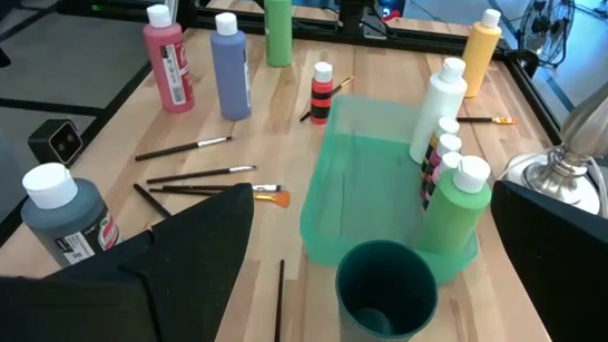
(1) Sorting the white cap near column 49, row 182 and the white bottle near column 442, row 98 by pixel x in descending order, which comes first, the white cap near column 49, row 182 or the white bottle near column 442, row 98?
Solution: the white bottle
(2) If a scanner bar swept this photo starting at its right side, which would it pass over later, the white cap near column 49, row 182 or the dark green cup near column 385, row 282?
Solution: the white cap
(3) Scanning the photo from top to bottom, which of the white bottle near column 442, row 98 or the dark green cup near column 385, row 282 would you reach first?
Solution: the white bottle
